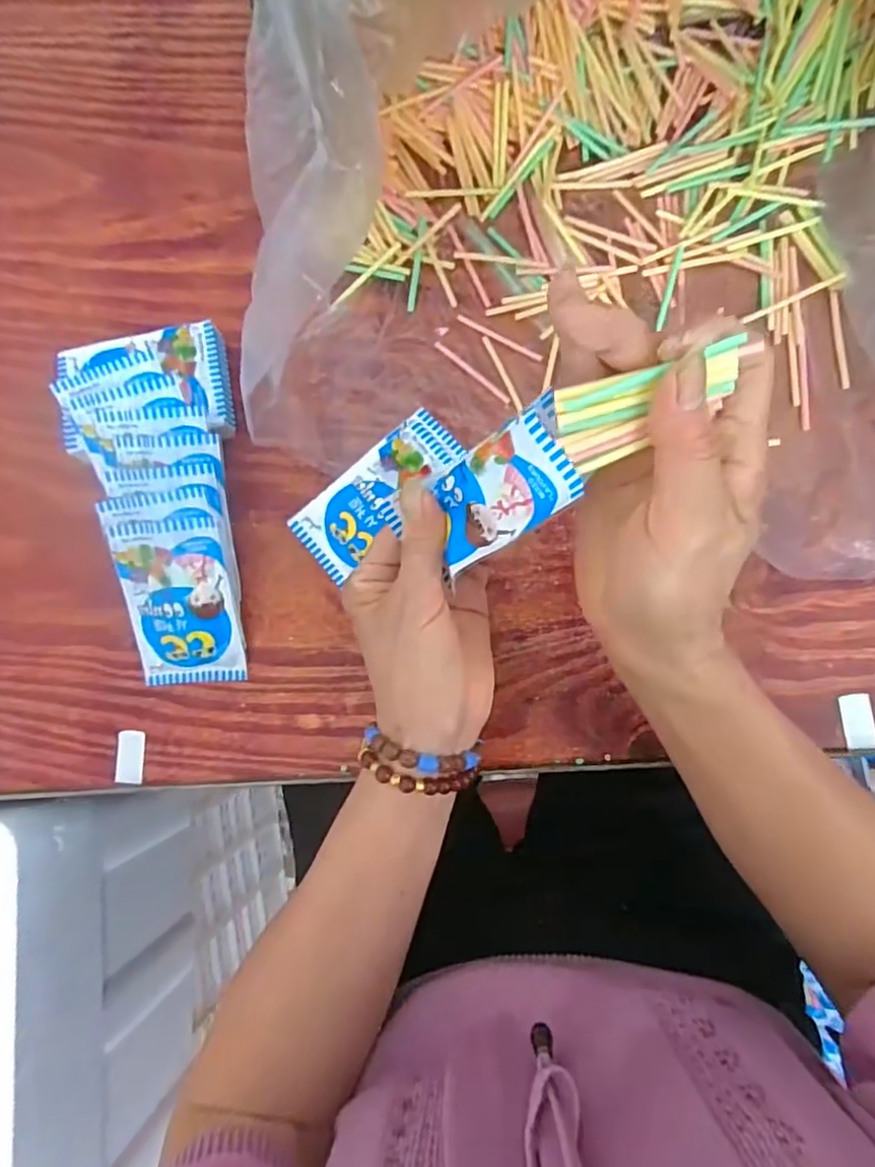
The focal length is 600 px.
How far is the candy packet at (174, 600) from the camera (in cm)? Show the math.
Edge pixels: (166, 517), (194, 683)
True span ≈ 10.2 cm
Apparent span = √((194 − 166)² + (683 − 517)²) = 168 px
Distance = focal length × true span / apparent span = 600 × 10.2 / 168 = 36.4 cm
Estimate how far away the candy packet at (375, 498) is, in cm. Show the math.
Edge pixels: (312, 558), (453, 435)
True span ≈ 11.5 cm
Apparent span = √((453 − 312)² + (558 − 435)²) = 187 px
Distance = focal length × true span / apparent span = 600 × 11.5 / 187 = 36.9 cm
